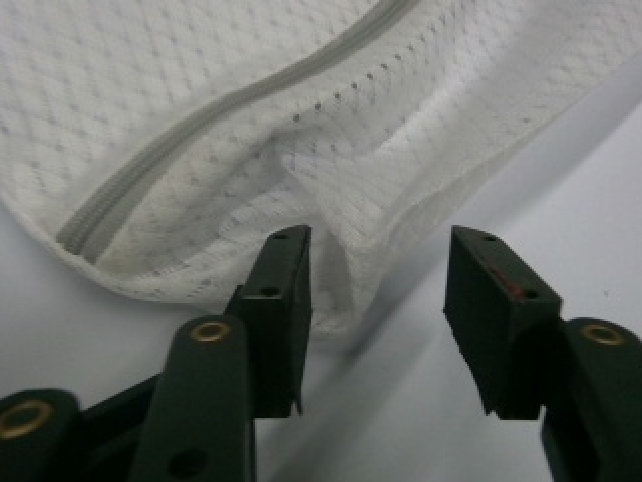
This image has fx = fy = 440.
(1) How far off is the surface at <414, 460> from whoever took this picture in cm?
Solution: 11.8 centimetres
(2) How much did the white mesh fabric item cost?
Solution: Can't tell from the photo
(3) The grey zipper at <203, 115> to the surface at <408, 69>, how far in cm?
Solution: 7.2 centimetres
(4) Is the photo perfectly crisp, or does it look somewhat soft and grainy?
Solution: It looks somewhat soft and grainy.
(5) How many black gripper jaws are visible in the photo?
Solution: Two
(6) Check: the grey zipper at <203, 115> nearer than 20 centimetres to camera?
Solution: Yep
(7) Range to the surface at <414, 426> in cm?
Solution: 12.1 centimetres
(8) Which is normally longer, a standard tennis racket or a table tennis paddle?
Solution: A standard tennis racket is normally longer than a table tennis paddle.
